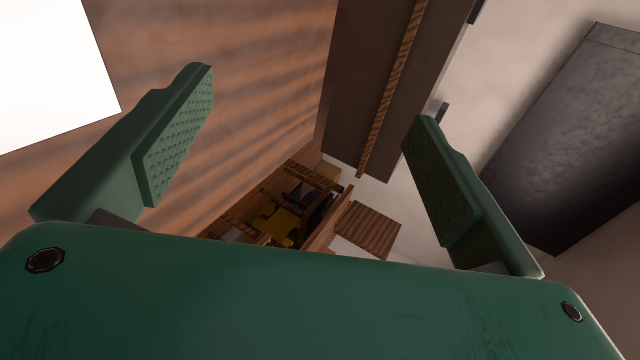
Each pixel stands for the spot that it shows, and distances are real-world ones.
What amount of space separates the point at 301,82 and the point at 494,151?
2673 mm

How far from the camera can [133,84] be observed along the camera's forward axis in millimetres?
251

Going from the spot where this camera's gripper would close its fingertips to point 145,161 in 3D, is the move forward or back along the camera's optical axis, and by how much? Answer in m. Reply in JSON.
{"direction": "back", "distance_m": 0.066}

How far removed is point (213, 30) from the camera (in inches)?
11.79

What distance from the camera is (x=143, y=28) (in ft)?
0.776

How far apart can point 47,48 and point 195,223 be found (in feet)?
1.016

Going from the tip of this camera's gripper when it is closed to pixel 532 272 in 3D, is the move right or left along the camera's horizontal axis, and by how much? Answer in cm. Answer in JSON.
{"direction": "right", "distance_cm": 6.3}

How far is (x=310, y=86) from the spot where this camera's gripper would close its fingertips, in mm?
455

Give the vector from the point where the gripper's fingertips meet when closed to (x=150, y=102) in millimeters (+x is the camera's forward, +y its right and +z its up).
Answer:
(-50, -56, -10)

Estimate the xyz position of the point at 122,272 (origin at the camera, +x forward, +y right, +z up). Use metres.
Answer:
(0.040, -0.029, -0.014)

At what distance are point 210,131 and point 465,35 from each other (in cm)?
254.4

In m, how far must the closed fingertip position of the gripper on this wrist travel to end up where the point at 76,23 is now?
0.173

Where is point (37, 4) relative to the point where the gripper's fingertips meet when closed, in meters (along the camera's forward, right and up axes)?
(0.014, -0.162, 0.065)

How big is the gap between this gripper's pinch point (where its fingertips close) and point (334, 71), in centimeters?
279.8

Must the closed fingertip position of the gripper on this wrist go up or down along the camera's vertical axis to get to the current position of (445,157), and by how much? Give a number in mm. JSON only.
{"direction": "down", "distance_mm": 27}

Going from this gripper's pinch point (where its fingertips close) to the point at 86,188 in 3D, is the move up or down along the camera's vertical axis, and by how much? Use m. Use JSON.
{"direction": "down", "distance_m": 0.039}

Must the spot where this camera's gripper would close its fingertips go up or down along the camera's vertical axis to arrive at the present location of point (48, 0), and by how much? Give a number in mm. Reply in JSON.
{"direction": "up", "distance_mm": 70}

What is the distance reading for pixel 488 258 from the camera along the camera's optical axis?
8.8cm

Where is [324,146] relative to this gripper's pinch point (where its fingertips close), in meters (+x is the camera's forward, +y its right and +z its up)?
(2.199, 0.041, 0.255)

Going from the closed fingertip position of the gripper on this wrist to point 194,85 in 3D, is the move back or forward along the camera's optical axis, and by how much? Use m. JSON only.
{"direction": "back", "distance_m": 0.033}
